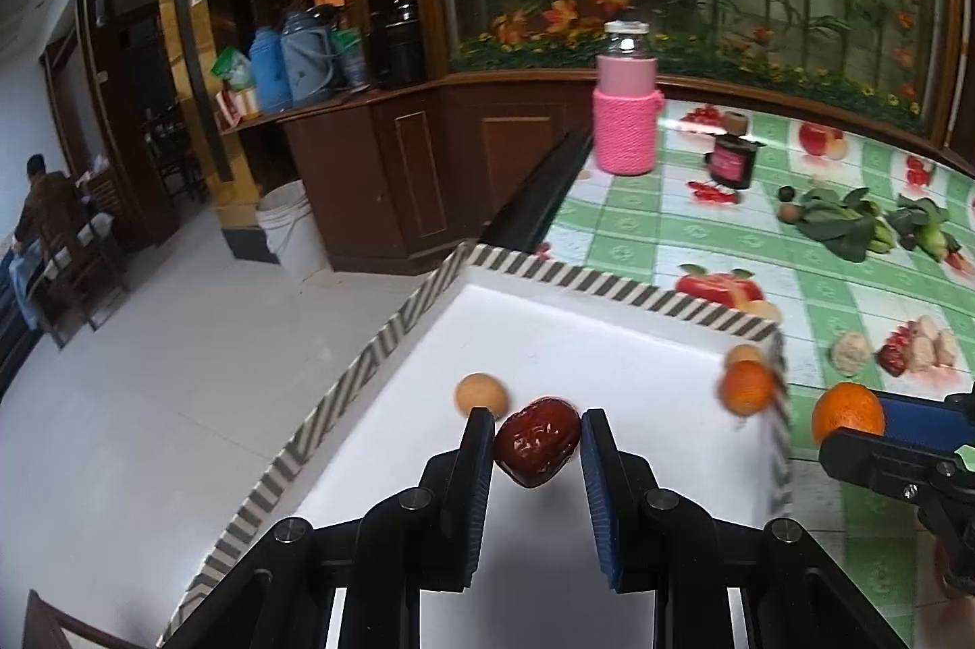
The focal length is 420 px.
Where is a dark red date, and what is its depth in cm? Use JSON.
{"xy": [537, 450], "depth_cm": 11.1}
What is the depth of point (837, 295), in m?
0.302
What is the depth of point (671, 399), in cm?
23.4
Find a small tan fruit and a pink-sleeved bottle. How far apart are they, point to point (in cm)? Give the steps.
Small tan fruit: at (480, 394), depth: about 21.0 cm
Pink-sleeved bottle: at (625, 113), depth: about 41.5 cm
Offset in the image plane: about 30.0 cm
Depth offset = 41.5 - 21.0 = 20.5 cm
Straight-line distance = sqrt(offset in the image plane^2 + depth offset^2) = sqrt(30.0^2 + 20.5^2) = 36.3 cm
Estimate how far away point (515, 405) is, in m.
0.232
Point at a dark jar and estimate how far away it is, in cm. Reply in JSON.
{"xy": [733, 163], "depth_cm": 43.1}
